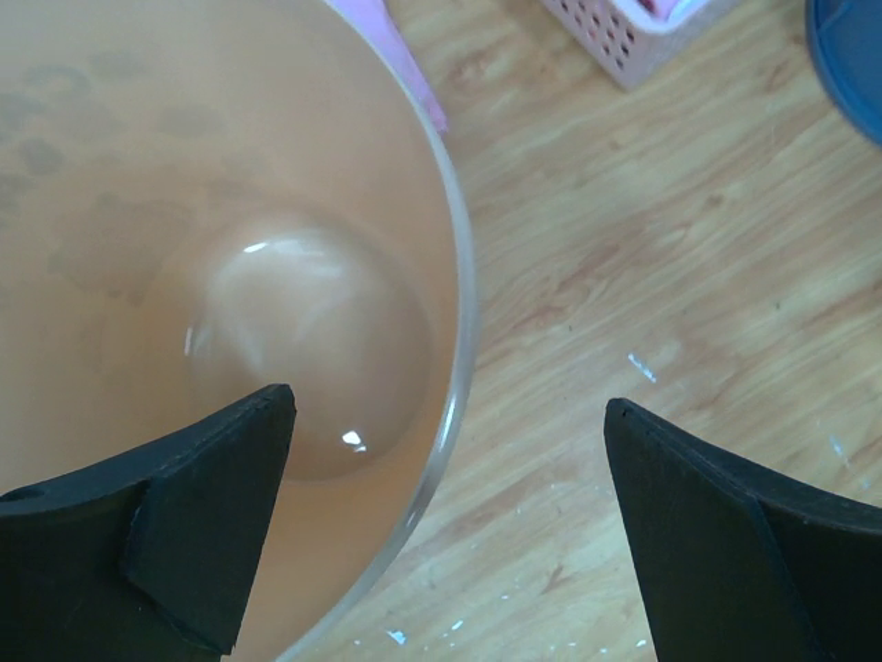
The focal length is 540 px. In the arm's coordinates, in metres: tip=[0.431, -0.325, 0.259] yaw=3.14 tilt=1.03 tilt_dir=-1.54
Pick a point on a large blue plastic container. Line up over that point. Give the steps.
Large blue plastic container: pixel (844, 28)
Spot straight below the gripper: (446, 402)
Error right in the image ≈ 0.260 m
Error up in the image ≈ 0.272 m
Image right, in the arm's axes = (cos(yaw), sin(yaw)) = (cos(3.14), sin(3.14)) = (-1.000, 0.002)
Image up, in the arm's axes = (-sin(yaw), cos(yaw)) = (-0.002, -1.000)
Move = error right × image right + error up × image up = 0.260 × (-1.000, 0.002) + 0.272 × (-0.002, -1.000) = (-0.261, -0.271) m
New position = tip + move = (0.431, -0.325) + (-0.261, -0.271) = (0.170, -0.596) m
Length of the move = √((-0.261)² + (-0.271)²) = 0.376 m
Already lined up (within 0.02 m)? 0.376 ≥ 0.02, so no
